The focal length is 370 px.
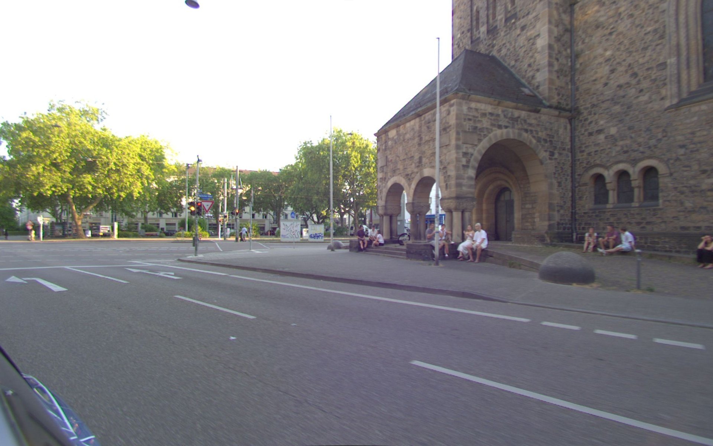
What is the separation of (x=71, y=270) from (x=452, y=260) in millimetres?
14517

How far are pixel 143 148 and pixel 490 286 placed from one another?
209ft

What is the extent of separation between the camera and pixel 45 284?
9994 mm

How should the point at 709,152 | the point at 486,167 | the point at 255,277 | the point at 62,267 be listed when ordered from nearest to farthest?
1. the point at 255,277
2. the point at 709,152
3. the point at 62,267
4. the point at 486,167

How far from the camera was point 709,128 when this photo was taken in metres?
13.3

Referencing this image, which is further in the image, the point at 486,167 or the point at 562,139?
the point at 486,167

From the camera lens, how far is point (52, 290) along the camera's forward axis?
356 inches

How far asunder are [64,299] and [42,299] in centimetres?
51

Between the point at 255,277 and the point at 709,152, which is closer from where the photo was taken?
the point at 255,277

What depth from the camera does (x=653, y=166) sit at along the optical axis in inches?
600

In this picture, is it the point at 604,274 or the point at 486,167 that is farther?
the point at 486,167

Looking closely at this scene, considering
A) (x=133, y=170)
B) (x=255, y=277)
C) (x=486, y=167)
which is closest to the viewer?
(x=255, y=277)

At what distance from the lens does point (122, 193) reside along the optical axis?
65.6m

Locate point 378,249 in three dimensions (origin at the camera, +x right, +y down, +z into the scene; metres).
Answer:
(1.43, 1.38, 18.75)

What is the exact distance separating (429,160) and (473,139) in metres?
2.12

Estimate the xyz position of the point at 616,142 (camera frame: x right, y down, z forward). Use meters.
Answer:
(11.59, -3.37, 16.17)

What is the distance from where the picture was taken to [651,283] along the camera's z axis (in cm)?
891

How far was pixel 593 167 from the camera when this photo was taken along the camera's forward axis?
17.1m

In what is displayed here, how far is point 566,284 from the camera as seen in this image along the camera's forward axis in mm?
9059

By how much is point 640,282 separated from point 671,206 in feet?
25.4

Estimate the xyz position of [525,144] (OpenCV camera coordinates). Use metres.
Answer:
(7.96, -3.41, 16.91)

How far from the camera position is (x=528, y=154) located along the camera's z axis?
57.0 feet

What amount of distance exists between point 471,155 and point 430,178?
242cm
